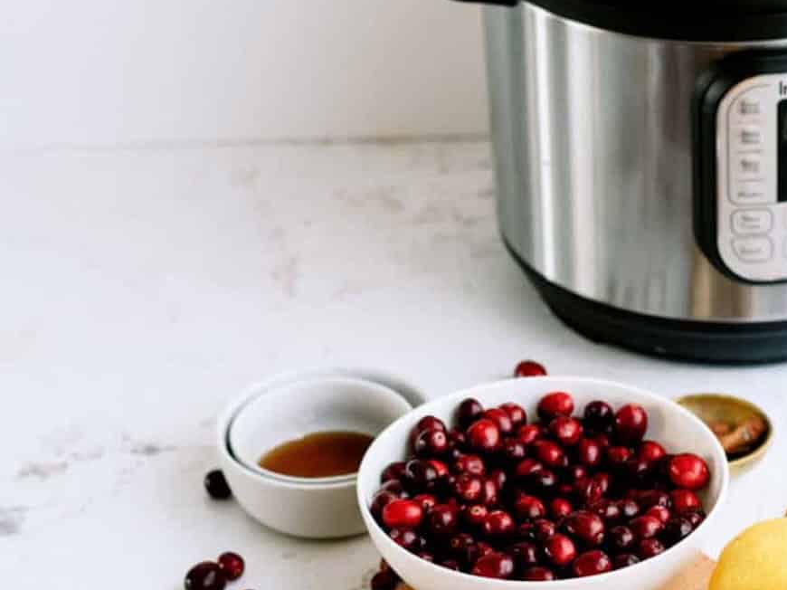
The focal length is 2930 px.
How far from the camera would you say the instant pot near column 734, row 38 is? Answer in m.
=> Around 1.414 metres
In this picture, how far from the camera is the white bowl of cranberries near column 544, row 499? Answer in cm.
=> Around 138.2 centimetres
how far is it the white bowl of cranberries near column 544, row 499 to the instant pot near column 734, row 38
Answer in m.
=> Around 0.242 metres
